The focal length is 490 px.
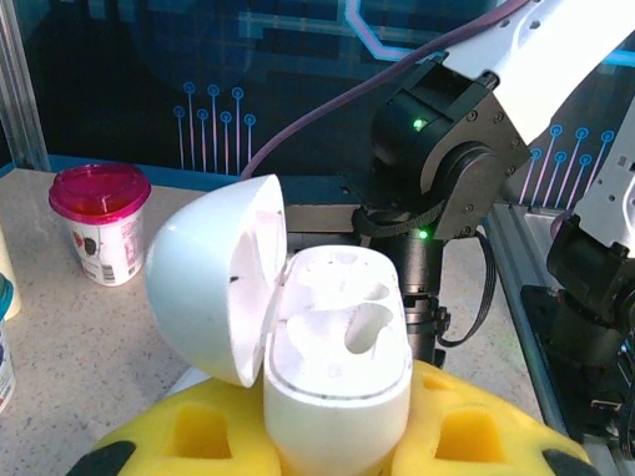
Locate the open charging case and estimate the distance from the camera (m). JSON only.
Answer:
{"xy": [337, 379], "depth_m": 0.061}

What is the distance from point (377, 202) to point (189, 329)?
221 mm

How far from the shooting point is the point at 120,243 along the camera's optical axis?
0.499 metres

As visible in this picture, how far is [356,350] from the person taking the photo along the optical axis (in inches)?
2.80

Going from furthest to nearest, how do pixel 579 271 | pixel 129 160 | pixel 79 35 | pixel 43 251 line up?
pixel 129 160
pixel 79 35
pixel 43 251
pixel 579 271

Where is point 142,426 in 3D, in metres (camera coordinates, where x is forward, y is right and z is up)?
(0.067, -0.023, -0.025)

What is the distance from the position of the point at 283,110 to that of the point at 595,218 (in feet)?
1.501

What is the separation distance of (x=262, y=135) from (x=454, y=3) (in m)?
0.326

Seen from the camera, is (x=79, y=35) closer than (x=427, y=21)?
No

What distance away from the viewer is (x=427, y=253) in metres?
0.297

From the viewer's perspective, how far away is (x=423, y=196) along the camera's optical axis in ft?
0.871

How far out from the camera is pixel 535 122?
0.265 metres

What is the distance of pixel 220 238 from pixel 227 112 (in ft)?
2.288

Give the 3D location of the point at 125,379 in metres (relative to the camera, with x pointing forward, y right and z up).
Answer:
(0.429, -0.166, -0.122)

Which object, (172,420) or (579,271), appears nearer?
(172,420)

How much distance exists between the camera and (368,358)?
0.210ft

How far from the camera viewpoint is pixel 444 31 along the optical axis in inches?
24.52

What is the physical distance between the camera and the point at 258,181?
8.2 centimetres
